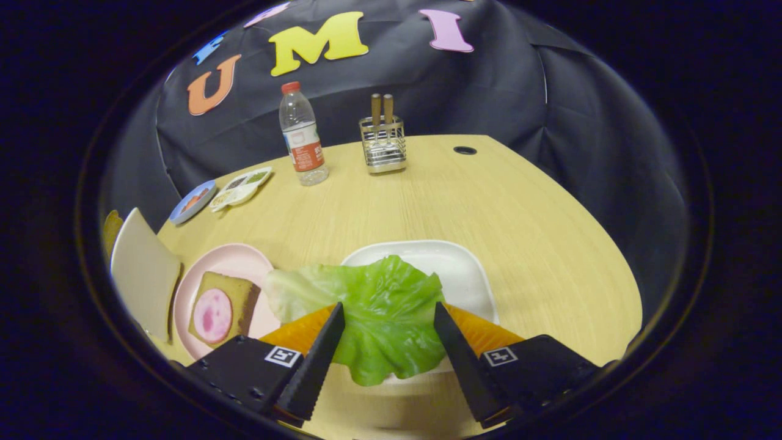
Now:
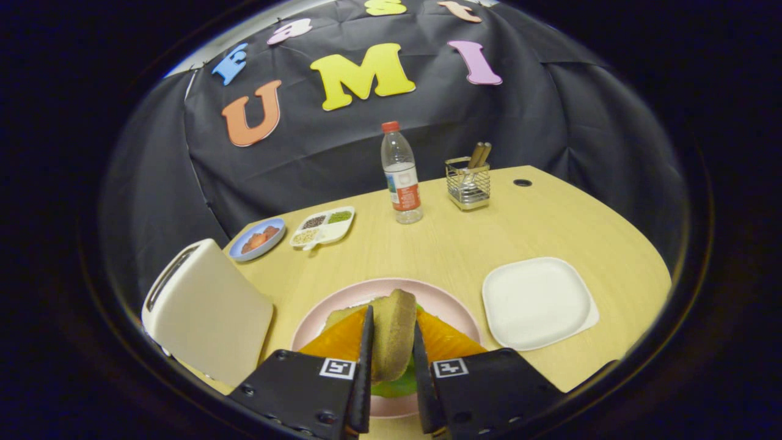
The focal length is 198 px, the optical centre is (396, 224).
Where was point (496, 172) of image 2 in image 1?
[439, 137]
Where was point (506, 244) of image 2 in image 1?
[392, 216]
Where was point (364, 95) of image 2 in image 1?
[313, 60]
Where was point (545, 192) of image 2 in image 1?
[486, 162]
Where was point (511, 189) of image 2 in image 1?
[446, 155]
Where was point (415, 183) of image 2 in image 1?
[311, 142]
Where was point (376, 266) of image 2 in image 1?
[255, 229]
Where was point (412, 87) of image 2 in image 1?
[364, 50]
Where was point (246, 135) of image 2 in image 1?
[201, 105]
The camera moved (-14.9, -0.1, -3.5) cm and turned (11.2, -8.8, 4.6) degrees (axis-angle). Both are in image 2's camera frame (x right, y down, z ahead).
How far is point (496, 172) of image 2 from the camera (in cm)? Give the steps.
Same point in image 1: (439, 137)
Lens distortion: too large to triangulate
Depth by eye ≈ 64.4 cm
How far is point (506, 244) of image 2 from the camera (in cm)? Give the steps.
Same point in image 1: (392, 216)
Lens distortion: too large to triangulate
Depth by eye ≈ 29.3 cm
